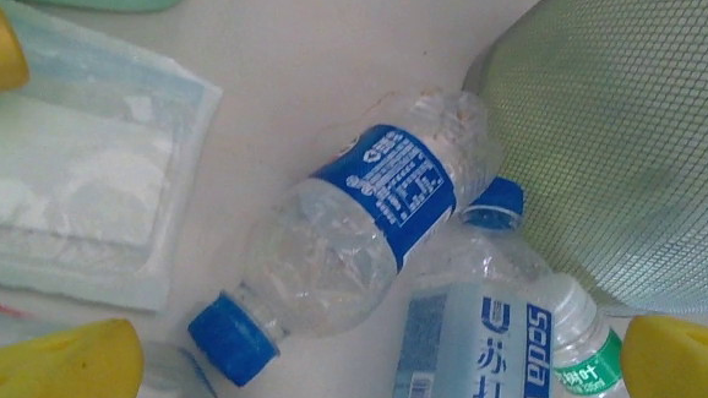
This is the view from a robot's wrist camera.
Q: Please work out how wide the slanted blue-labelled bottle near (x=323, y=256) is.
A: Roughly 5.2cm.
